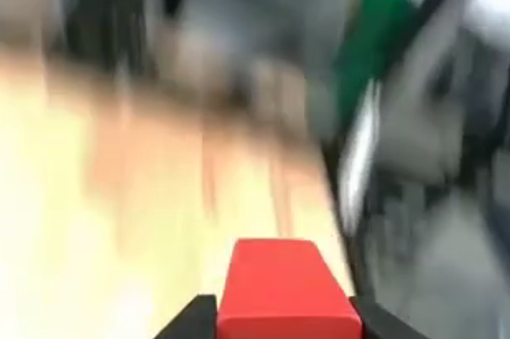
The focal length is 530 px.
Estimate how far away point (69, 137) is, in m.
0.615
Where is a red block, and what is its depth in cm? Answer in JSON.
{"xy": [288, 321], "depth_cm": 8.8}
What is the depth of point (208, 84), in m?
0.802
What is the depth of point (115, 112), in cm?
69.1
